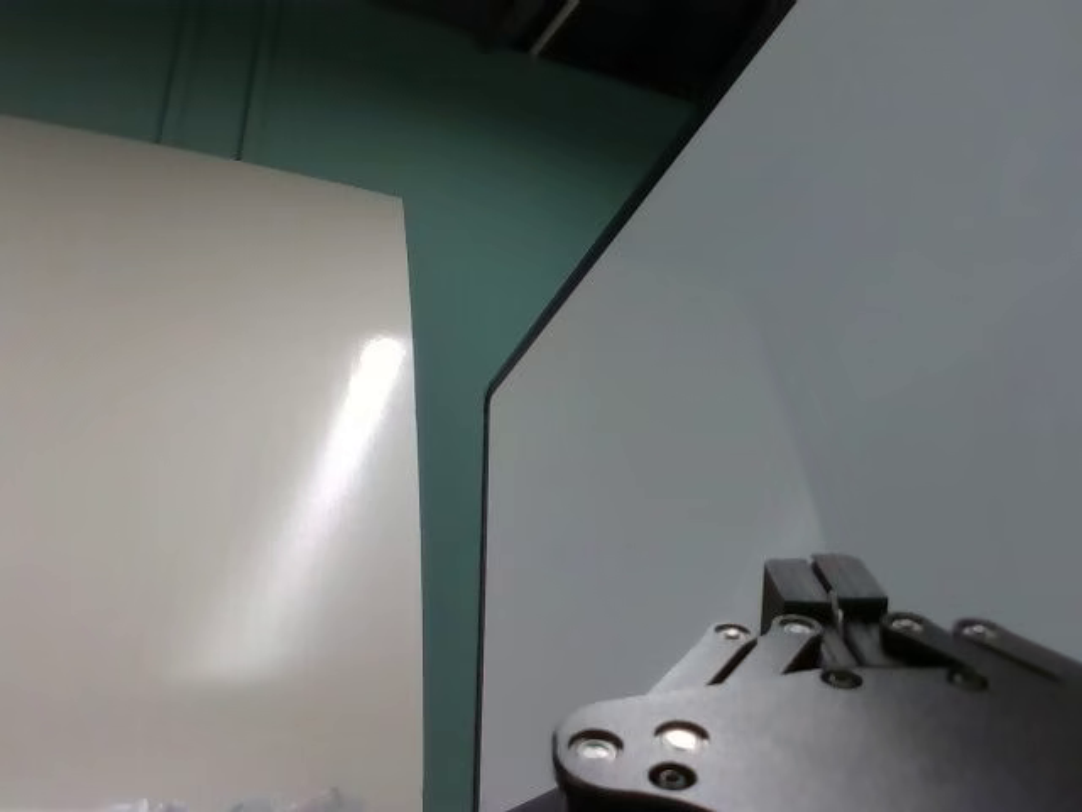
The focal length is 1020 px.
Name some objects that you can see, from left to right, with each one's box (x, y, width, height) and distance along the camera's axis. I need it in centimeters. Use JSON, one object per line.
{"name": "white glossy board", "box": [0, 118, 421, 694], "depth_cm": 128.0}
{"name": "white glossy board", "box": [480, 0, 602, 812], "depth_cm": 45.9}

